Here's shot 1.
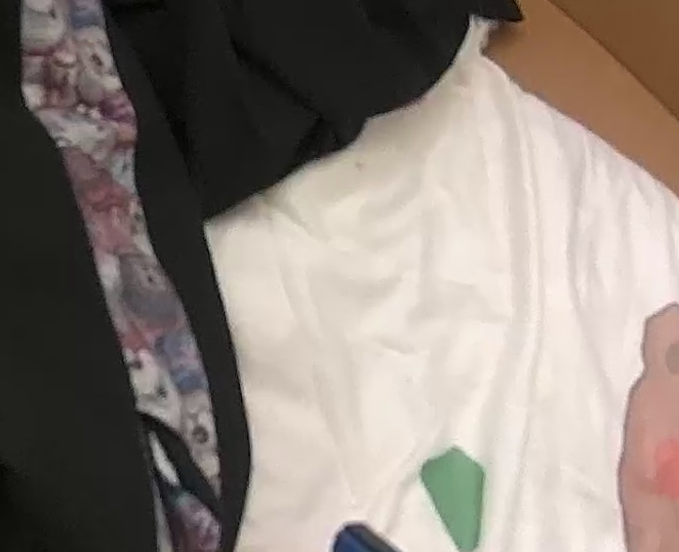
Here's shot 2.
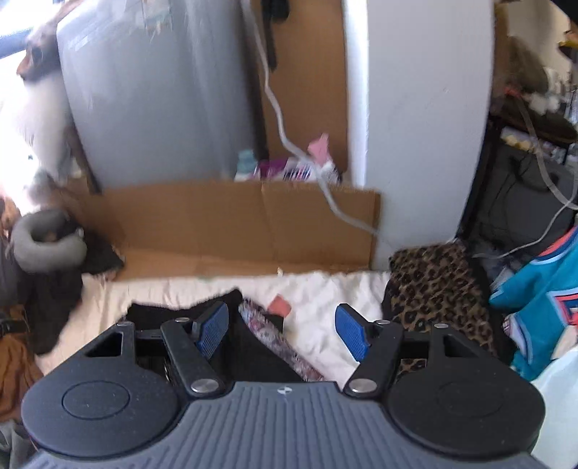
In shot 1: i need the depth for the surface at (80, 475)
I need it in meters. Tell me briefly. It's roughly 0.218m from the lens.
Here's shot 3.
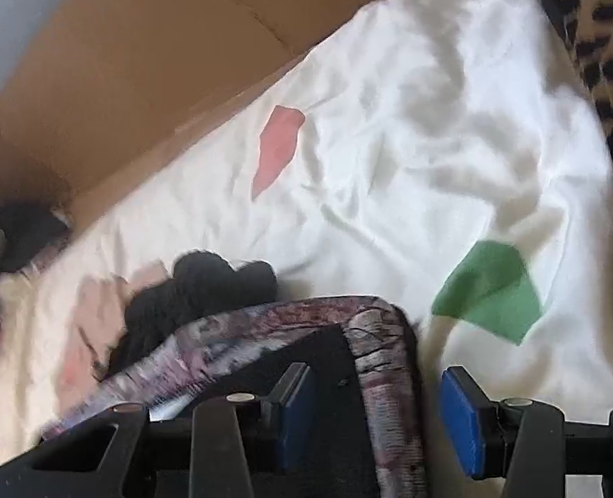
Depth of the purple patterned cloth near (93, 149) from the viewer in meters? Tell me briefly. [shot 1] Around 0.305m.
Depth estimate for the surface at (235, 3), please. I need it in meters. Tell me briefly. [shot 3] The surface at (235, 3) sits about 0.453m away.
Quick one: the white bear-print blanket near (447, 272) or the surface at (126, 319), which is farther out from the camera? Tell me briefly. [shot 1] The white bear-print blanket near (447, 272) lies farther out.
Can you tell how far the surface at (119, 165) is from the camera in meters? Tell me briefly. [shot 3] That's 0.732m.
